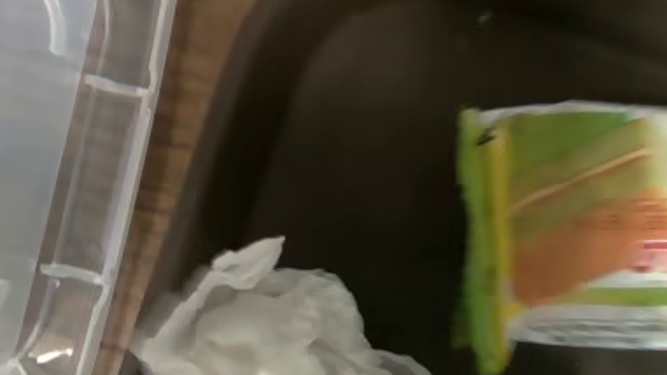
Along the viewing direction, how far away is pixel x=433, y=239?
The distance from the camera to pixel x=433, y=239 is 0.139 m.
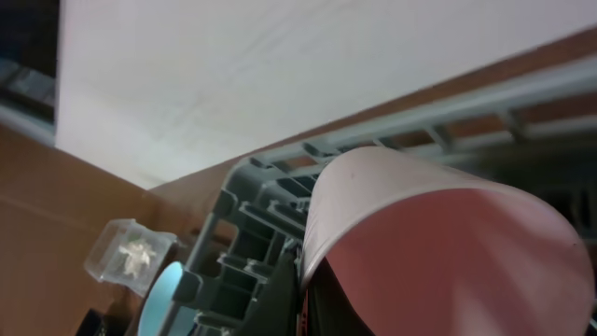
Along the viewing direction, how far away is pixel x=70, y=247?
The distance from the camera to pixel x=70, y=247 is 1.084 m.
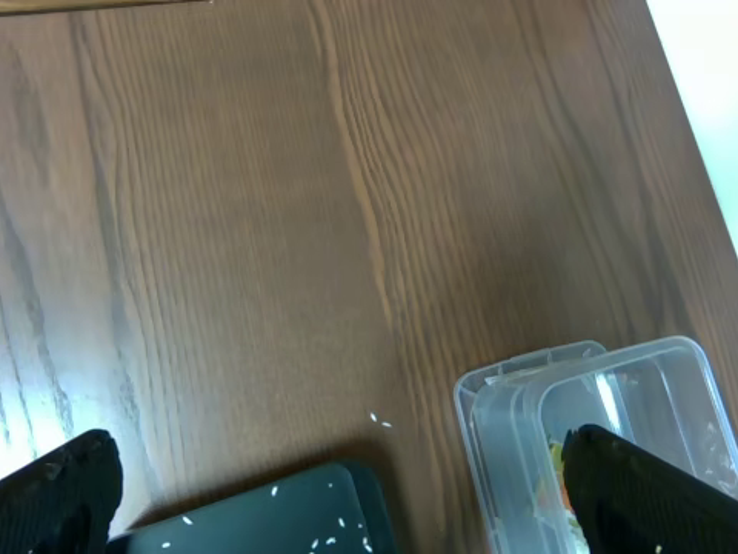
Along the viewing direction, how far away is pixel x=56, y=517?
The distance from the camera to pixel x=56, y=517 is 0.072 m.
